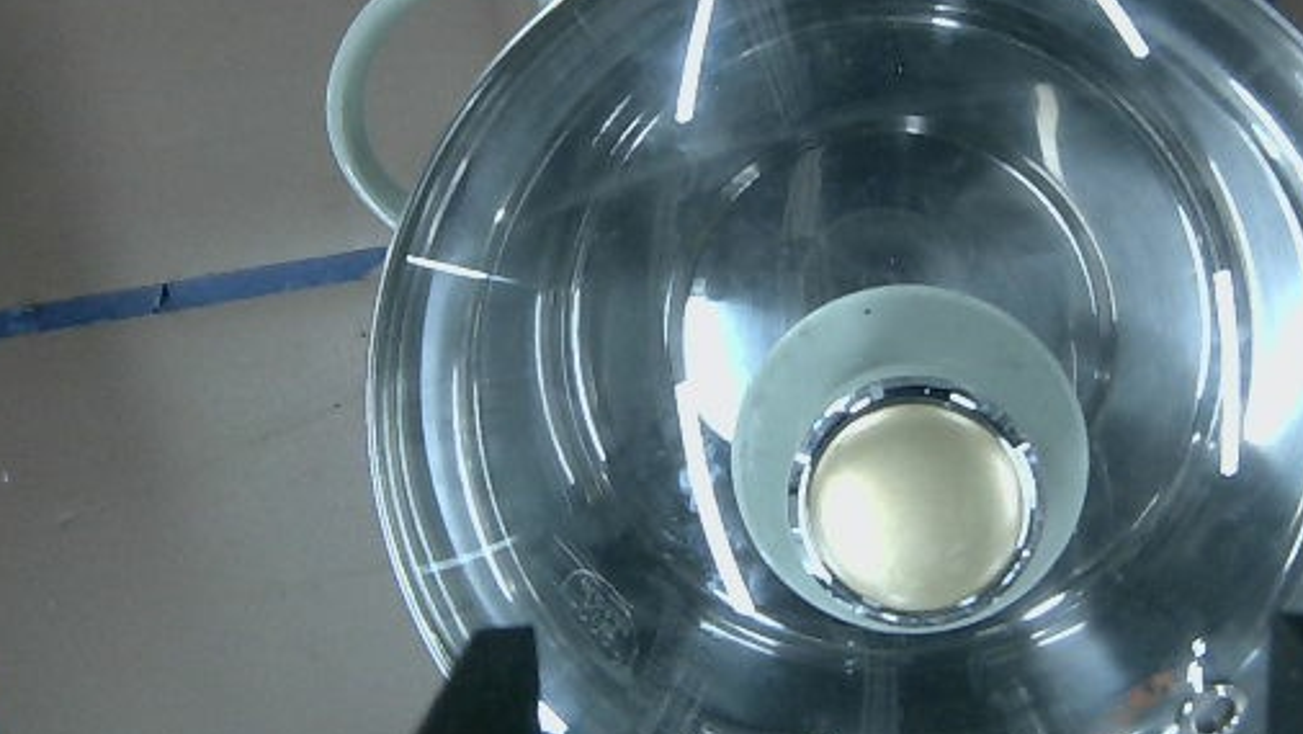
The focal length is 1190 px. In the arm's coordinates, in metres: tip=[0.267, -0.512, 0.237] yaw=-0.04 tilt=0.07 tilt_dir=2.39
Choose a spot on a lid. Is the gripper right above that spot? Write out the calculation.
Lid: pixel (912, 310)
Going straight down, the gripper lands at: (892, 537)
Gap right in the picture ≈ 0.005 m
Gap up in the picture ≈ 0.036 m
Picture right, in the arm's axes = (cos(yaw), sin(yaw)) = (cos(-0.04), sin(-0.04)) = (0.999, -0.040)
Picture up, in the arm's axes = (-sin(yaw), cos(yaw)) = (0.040, 0.999)
Move = gap right · picture right + gap up · picture up = 0.005 · (0.999, -0.040) + 0.036 · (0.040, 0.999) = (0.006, 0.036) m
New position = tip + move = (0.267, -0.512) + (0.006, 0.036) = (0.273, -0.476) m
Distance to move = √(0.006² + 0.036²) = 0.036 m
Lined up (within 0.02 m)? 0.036 ≥ 0.02, so no
